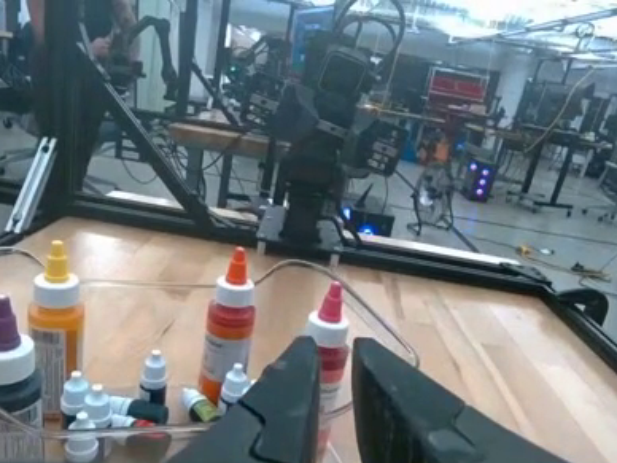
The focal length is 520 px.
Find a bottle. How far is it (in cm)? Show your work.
Location: (54, 309)
Edge pixels: (56, 241), (56, 419)
Apparent size = 419 − 241 = 178 px
Real size ≈ 11.8 cm
Distance from the camera = focal length × real size ÷ apparent size = 520 × 11.8 ÷ 178 = 34.5 cm
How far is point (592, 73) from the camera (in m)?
4.518
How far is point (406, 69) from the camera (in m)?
4.626
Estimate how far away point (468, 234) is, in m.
4.347
